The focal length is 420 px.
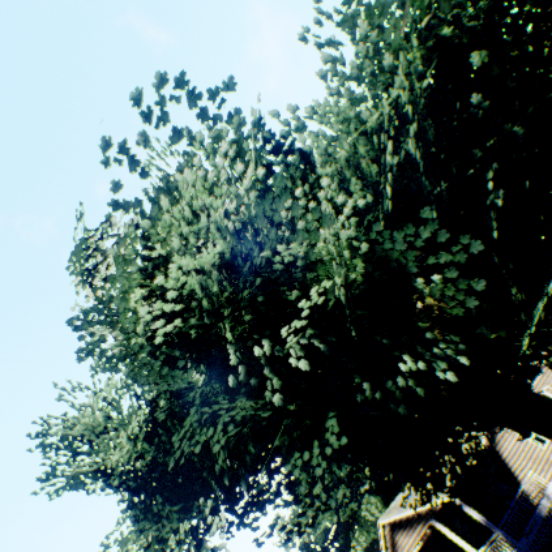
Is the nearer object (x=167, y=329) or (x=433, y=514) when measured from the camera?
(x=167, y=329)

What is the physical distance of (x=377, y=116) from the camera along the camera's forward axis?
22.2 feet

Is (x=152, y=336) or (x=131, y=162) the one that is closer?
(x=152, y=336)

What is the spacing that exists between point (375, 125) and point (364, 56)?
1.03 m

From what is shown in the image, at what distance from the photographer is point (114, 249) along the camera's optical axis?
18.0ft

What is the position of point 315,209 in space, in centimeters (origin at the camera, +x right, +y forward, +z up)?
(38, 470, 69)

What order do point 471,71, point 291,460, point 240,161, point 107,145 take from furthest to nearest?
1. point 107,145
2. point 240,161
3. point 471,71
4. point 291,460

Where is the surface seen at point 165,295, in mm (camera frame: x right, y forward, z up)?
(-1801, 6501, -326)

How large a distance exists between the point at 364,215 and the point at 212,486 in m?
6.20

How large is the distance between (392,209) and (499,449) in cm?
2242

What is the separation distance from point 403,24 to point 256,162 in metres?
3.20

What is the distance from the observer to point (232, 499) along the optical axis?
799cm

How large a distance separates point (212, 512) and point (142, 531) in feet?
5.01

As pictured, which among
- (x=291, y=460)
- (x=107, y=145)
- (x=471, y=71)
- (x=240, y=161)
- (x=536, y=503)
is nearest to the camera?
(x=291, y=460)

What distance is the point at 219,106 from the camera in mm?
8219

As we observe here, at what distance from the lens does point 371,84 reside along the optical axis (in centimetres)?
636

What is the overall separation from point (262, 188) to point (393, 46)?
10.8ft

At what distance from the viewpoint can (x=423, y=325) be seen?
531 cm

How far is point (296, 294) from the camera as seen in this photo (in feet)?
17.7

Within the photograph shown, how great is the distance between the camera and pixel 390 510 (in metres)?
24.8

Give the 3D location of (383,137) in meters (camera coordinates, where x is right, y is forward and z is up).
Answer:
(1.48, 6.53, 1.95)

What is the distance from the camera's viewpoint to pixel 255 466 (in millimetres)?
8257
